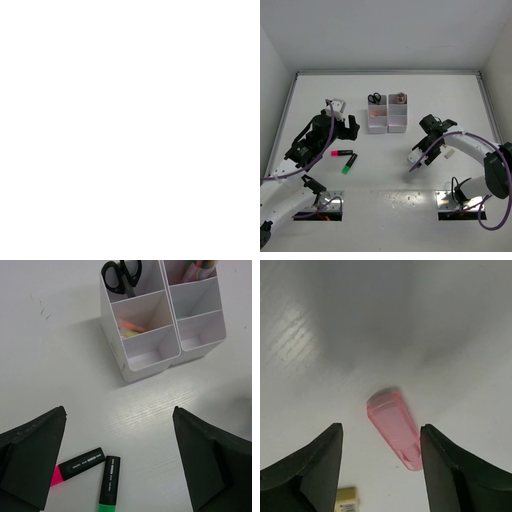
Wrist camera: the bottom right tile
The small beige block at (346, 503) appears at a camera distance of 9.6 inches.
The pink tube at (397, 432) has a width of 1.1 inches.
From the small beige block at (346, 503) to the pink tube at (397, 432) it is 3.6 inches.
